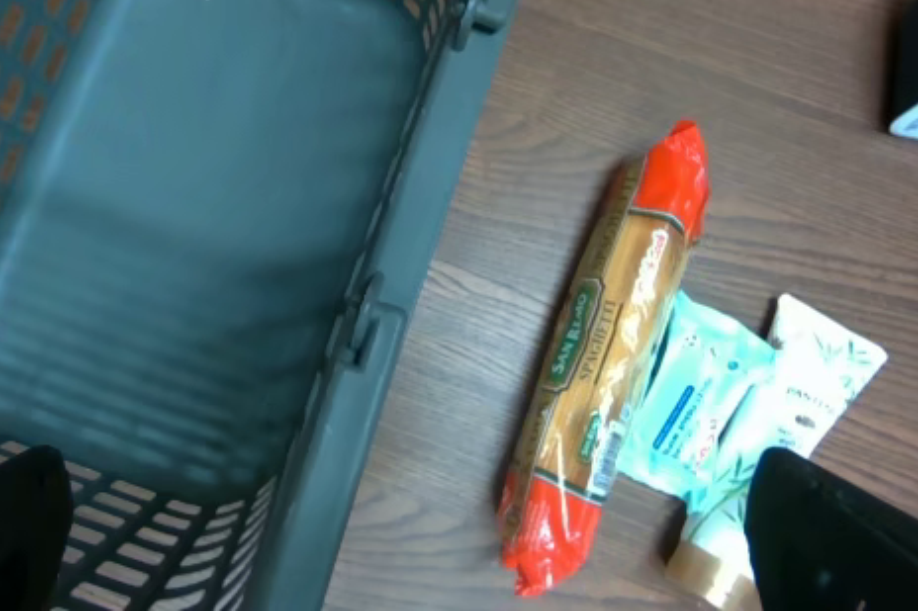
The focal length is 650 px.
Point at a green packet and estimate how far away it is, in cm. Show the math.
Pixel: (715, 360)
Endpoints: (665, 490), (730, 316)
Size in pixels = √((730 - 665)² + (490 - 316)²) = 186 px
Real size ≈ 12.4 cm
Distance from the camera = focal length · real size / size in pixels = 650 · 12.4 / 186 = 43.3 cm
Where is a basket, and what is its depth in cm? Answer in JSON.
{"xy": [125, 103], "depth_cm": 44.2}
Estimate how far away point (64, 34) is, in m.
0.42
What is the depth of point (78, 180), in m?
0.43
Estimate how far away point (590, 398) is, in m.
0.39
